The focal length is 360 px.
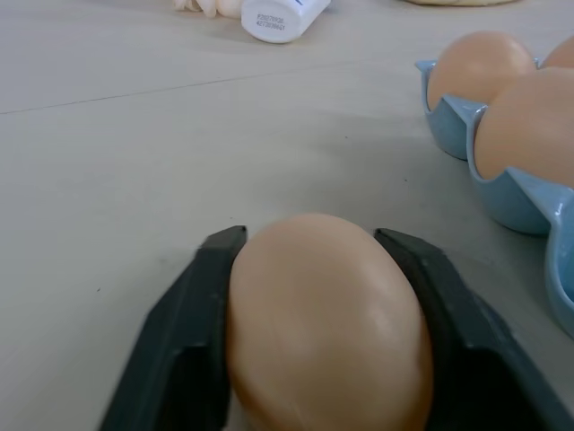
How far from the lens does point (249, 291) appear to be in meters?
0.068

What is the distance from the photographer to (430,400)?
0.062 m

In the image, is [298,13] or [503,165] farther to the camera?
[298,13]

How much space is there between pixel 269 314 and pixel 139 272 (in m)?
0.058

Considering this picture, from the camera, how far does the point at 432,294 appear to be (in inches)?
2.66

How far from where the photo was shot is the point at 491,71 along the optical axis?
0.135 metres

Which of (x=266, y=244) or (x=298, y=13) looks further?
(x=298, y=13)

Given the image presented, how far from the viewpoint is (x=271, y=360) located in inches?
2.40

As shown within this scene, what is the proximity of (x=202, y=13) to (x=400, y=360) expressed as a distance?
332 millimetres

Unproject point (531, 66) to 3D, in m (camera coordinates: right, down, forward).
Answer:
(0.094, -0.058, 0.134)

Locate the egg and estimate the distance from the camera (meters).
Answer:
(327, 322), 0.061 meters

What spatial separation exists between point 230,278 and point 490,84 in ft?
0.415

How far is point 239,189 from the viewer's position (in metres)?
0.136

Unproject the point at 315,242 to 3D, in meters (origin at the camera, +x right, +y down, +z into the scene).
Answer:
(0.006, 0.005, 0.072)

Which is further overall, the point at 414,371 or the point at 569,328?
the point at 569,328

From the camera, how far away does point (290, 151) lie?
0.158 meters

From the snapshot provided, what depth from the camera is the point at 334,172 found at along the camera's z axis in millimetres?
148

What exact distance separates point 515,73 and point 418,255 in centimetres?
10.2
